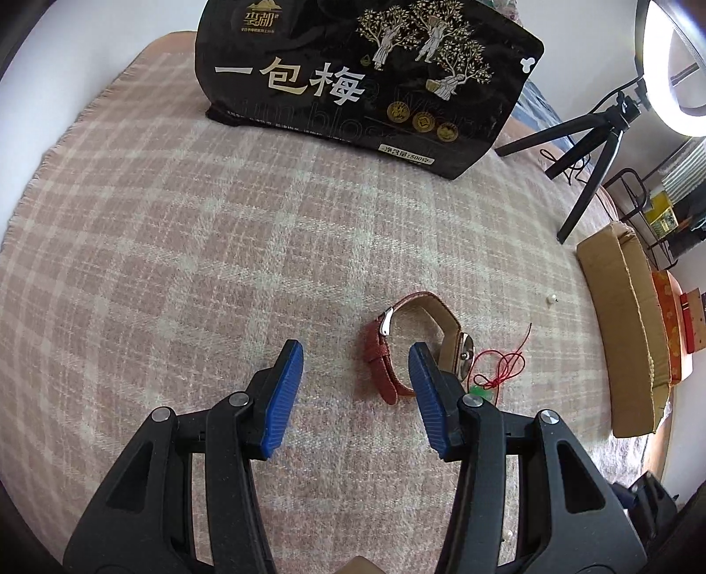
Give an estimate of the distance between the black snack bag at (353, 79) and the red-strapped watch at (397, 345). Roughly 18cm.
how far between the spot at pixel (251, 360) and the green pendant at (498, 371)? Around 16cm.
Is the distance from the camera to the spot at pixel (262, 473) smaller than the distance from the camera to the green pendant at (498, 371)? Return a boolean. True
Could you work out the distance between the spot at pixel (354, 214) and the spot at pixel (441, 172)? That's roughly 10cm.
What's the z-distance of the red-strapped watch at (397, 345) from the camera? The depth is 15cm.
